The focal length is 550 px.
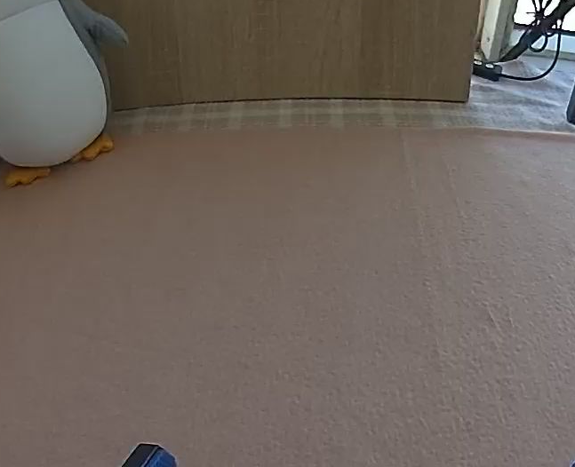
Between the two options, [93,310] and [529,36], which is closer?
[93,310]

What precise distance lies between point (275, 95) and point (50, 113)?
228 millimetres

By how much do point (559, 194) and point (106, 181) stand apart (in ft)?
1.31

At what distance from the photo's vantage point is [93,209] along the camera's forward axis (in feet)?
1.47

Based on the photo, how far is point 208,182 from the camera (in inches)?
18.06

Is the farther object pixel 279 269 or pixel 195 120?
pixel 195 120

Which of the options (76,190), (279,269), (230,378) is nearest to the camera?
(230,378)

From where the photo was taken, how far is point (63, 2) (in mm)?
410

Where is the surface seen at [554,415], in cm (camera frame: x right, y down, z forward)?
(16.3, 11.2, 29.5)

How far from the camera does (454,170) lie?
45.6cm

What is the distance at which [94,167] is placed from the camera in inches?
19.14

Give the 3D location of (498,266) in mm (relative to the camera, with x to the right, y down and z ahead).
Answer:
(154, 23, 380)

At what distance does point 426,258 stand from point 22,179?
1.208 ft

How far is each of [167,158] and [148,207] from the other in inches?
2.43

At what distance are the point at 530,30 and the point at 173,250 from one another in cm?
44.9

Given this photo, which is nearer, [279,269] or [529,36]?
[279,269]

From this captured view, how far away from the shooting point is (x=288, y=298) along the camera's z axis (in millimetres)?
371

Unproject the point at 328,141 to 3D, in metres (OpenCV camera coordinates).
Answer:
(0.036, -0.083, 0.489)

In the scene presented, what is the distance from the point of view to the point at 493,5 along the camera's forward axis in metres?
0.56

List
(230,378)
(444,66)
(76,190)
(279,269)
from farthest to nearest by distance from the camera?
(444,66), (76,190), (279,269), (230,378)

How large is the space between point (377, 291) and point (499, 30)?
0.38m

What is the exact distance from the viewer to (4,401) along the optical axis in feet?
1.08

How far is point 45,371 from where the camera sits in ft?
1.13
